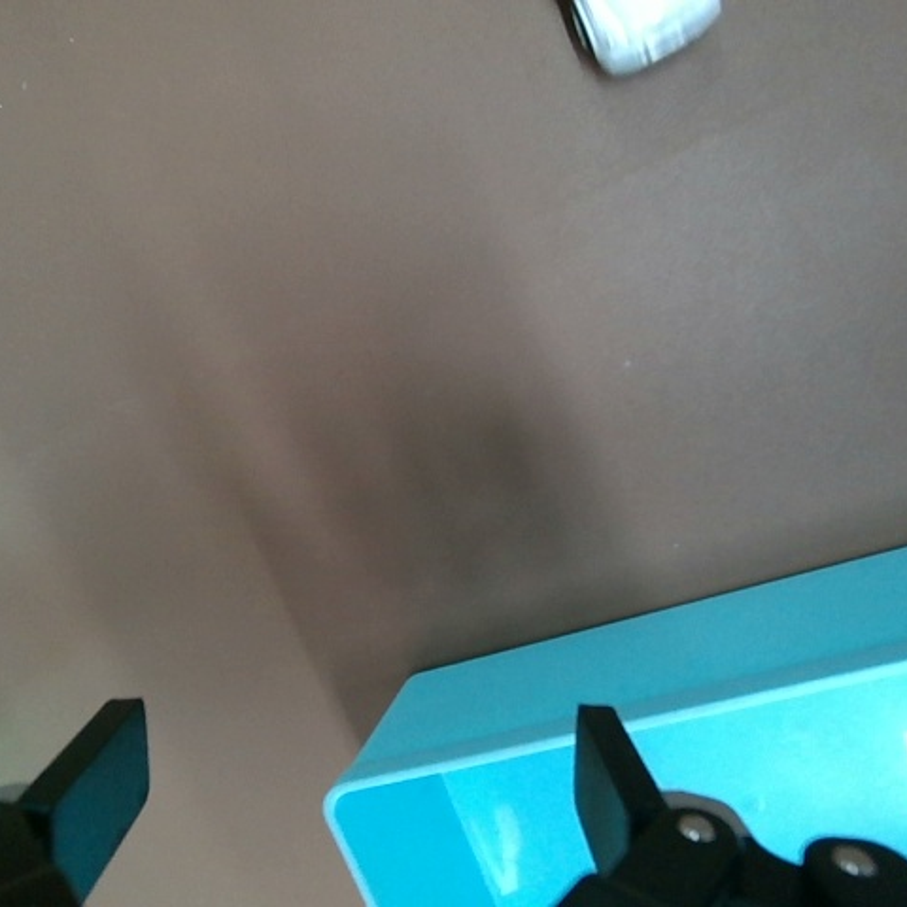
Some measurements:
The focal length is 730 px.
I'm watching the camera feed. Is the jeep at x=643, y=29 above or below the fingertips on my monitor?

In the photo, the jeep at x=643, y=29 is above the fingertips.

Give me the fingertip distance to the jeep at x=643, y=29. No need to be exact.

Distance is 28 cm.

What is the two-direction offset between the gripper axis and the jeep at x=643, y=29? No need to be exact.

Shift 10 cm to the right and 22 cm up.

